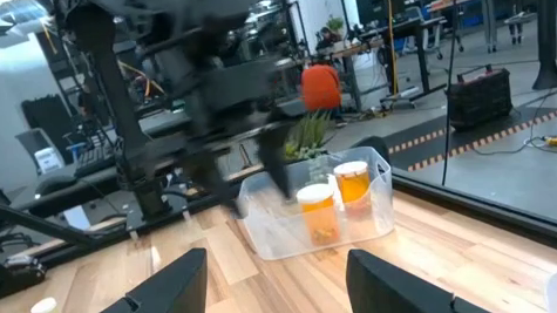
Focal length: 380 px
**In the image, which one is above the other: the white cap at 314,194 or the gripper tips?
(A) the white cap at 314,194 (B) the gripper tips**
A

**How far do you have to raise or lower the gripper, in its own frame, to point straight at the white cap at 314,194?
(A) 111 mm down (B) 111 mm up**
A

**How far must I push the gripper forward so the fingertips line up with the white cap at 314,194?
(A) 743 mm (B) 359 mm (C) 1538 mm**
B

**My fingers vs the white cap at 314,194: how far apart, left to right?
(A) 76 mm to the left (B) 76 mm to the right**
B

